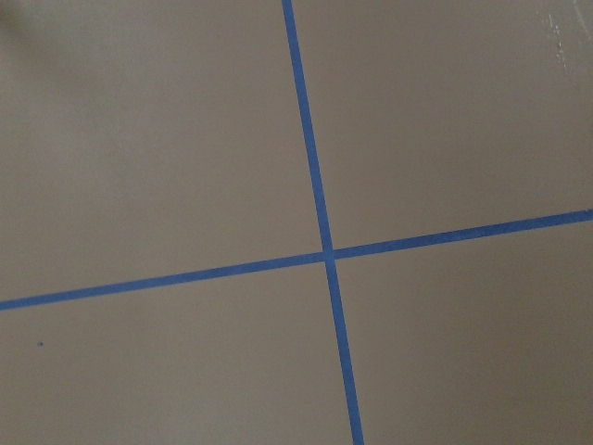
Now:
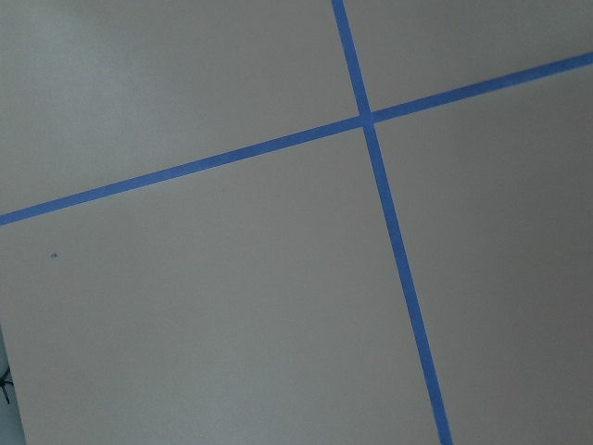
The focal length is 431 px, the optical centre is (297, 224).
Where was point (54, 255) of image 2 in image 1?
[40, 344]
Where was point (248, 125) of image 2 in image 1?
[224, 248]
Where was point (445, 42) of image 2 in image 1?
[403, 195]
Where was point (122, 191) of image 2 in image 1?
[107, 293]
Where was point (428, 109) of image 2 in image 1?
[384, 253]
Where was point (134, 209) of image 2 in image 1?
[116, 311]
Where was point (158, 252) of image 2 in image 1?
[133, 353]
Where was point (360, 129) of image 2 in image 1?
[322, 263]
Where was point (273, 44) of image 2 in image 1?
[253, 179]
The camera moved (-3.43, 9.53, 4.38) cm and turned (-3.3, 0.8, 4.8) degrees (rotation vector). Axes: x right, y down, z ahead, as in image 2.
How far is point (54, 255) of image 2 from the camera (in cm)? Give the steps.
Match in image 1: (40, 344)
Lens distortion: small
Corrected for the turn = (40, 344) rotated by (3.3, -0.8, -4.8) degrees = (46, 340)
Shift in y = 340 - 255 = 85 px
Pixels from centre = 340 - 224 = 116 px
Depth = (focal length * move down - pixels from centre * move ahead) / shift = (431 * 9.53 - 116 * 4.38) / 85 = (4107.43 - 508.08) / 85 = 3599.35 / 85 = 42.3 cm
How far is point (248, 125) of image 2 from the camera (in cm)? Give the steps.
Match in image 1: (224, 248)
Lens distortion: small
Corrected for the turn = (224, 248) rotated by (3.3, -0.8, -4.8) degrees = (219, 229)
Shift in y = 229 - 125 = 104 px
Pixels from centre = 229 - 224 = 5 px
Depth = (focal length * move down - pixels from centre * move ahead) / shift = (431 * 9.53 - 5 * 4.38) / 104 = (4107.43 - 21.9) / 104 = 4085.53 / 104 = 39.3 cm
